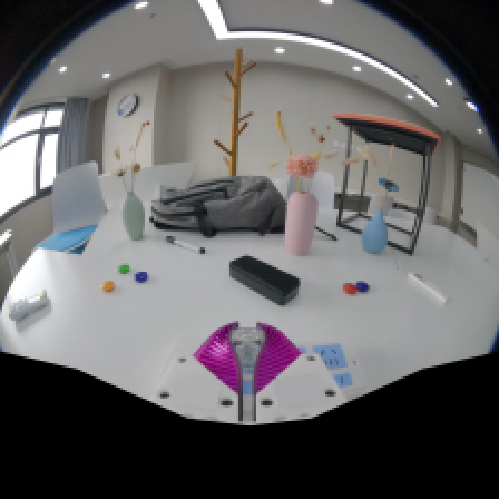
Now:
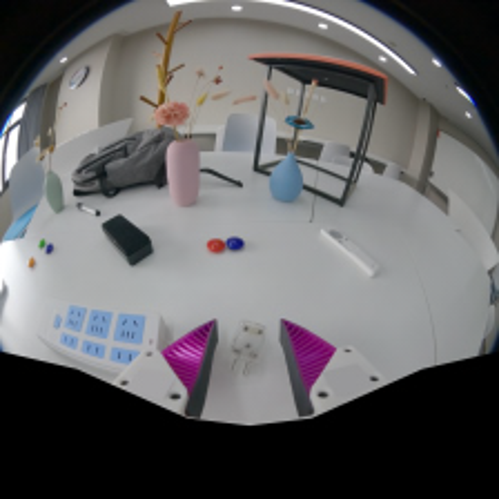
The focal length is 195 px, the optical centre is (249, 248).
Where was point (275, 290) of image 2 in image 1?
[400, 318]
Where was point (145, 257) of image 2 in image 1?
[293, 297]
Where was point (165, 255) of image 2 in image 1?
[310, 296]
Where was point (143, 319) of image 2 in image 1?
[339, 347]
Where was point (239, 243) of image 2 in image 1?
[364, 287]
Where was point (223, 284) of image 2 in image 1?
[368, 317]
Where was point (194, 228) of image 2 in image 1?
[321, 274]
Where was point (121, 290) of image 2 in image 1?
[281, 328]
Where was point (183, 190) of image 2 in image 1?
[303, 239]
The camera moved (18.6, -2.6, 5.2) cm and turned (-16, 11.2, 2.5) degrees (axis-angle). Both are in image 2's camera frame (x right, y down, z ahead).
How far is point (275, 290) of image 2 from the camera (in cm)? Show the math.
In image 1: (400, 318)
Lens distortion: too large to triangulate
Depth: about 27.7 cm
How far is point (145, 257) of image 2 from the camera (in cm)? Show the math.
In image 1: (293, 297)
Lens distortion: too large to triangulate
Depth: about 29.6 cm
